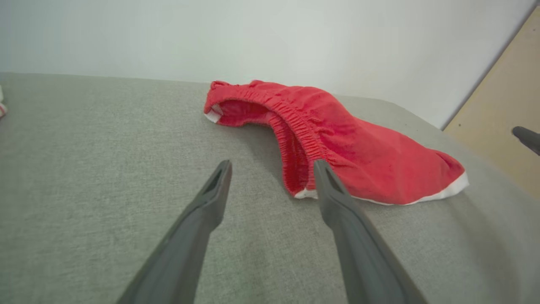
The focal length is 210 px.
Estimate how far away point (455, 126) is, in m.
1.075
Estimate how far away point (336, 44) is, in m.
0.627
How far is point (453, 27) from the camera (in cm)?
76.0
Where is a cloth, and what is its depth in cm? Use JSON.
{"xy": [394, 172], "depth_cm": 20.6}
